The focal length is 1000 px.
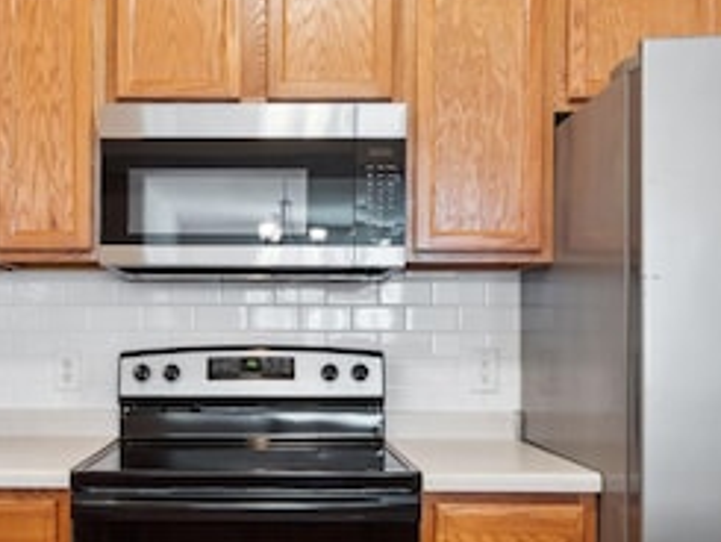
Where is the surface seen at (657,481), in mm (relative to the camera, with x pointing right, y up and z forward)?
(559, -405, 1956)

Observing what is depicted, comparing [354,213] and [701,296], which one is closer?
[701,296]

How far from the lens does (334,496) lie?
6.97ft

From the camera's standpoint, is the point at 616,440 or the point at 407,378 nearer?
the point at 616,440

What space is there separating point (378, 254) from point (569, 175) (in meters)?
0.49

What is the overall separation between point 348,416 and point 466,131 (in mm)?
814

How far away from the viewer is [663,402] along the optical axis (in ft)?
6.45

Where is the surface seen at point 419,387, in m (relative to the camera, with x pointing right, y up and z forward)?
(0.16, -0.33, 2.84)

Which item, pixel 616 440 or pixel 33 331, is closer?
pixel 616 440

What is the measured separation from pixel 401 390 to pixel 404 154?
2.30 ft

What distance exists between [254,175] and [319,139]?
179 millimetres

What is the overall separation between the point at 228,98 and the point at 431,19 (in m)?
0.54

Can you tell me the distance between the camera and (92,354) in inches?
108

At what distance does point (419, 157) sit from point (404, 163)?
0.24ft

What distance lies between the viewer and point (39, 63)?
2.46 meters

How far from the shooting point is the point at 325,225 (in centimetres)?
245

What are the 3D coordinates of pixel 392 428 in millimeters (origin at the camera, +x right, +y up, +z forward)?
(84, -443, 2794)

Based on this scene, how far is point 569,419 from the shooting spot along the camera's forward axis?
7.90 ft

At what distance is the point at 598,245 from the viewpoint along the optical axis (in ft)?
7.34

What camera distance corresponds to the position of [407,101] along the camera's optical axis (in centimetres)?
254

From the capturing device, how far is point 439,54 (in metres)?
2.57
